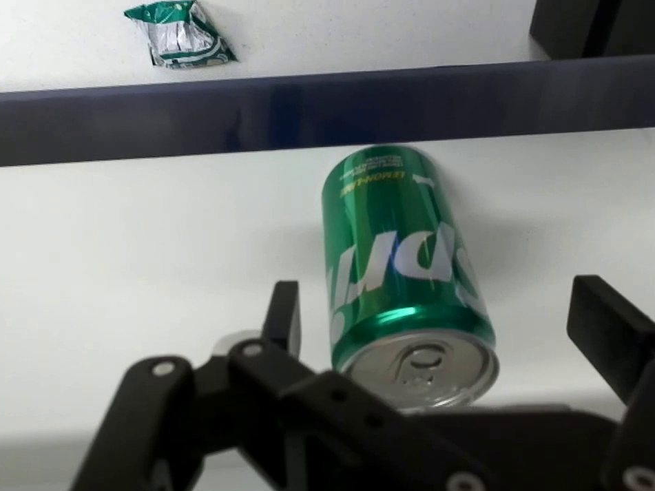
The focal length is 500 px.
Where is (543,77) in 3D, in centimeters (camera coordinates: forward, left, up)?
(26.3, -11.5, 8.9)

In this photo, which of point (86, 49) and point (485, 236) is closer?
point (485, 236)

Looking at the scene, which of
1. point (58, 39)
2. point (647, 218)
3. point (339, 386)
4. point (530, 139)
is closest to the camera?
point (339, 386)

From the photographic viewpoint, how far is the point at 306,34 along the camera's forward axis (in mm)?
831

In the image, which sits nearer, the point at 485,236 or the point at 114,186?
the point at 114,186

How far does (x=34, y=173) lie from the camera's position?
0.228 m

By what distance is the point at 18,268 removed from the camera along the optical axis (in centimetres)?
26.7

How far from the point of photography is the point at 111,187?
0.236 meters

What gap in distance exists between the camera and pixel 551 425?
89 millimetres

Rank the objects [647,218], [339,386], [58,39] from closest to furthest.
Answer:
[339,386], [647,218], [58,39]

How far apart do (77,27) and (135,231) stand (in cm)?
71.4

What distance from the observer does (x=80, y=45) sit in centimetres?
82.7

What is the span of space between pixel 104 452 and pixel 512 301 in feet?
0.789

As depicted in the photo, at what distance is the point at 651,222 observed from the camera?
0.257 meters

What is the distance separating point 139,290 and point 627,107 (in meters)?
0.269

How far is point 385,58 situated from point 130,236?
721 mm

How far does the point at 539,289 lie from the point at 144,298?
0.717ft

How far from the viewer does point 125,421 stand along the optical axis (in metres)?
0.092

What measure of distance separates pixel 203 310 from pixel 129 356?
60 mm

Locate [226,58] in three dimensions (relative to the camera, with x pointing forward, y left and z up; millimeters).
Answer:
(829, 165, 307)

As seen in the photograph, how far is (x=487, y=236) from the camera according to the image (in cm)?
25.8

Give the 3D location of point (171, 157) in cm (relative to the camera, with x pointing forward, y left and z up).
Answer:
(22.8, 7.0, 4.0)

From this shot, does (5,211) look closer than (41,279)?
Yes
